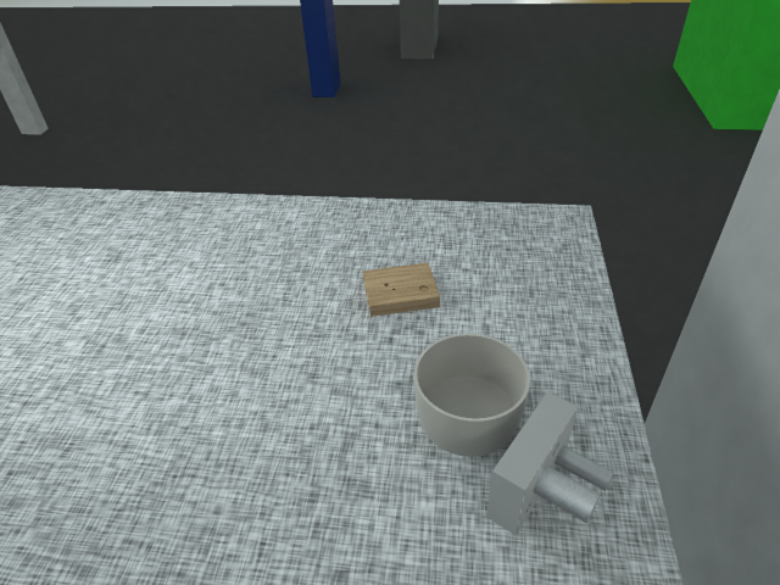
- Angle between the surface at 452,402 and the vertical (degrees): 90 degrees
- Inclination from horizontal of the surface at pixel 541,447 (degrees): 1 degree
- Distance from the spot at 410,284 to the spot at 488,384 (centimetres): 19 cm
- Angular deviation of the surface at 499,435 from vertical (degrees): 5 degrees
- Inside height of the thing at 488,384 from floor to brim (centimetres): 6 cm
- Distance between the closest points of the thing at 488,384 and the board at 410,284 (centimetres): 12 cm
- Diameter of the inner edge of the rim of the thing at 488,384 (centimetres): 11 cm
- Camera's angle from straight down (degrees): 49 degrees
